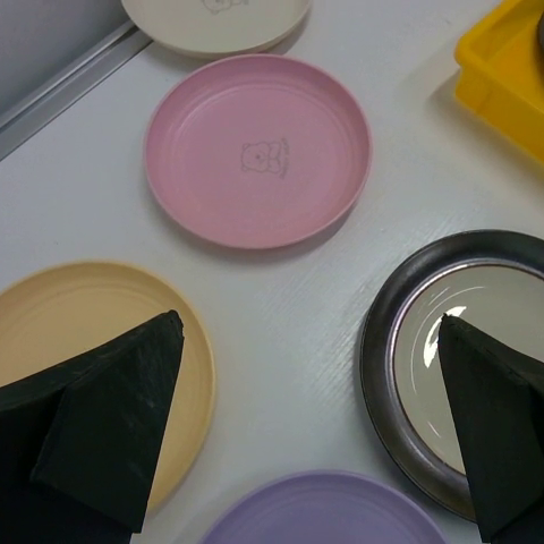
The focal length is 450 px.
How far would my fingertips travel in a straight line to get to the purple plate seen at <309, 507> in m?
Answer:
approx. 0.216 m
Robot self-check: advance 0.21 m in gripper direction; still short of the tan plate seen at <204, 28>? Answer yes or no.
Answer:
yes
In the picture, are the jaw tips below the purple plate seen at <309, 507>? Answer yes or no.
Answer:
no
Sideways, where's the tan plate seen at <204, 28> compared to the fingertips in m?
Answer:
0.120 m left
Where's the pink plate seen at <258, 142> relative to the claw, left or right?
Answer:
left
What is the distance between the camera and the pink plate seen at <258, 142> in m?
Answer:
approx. 0.411 m
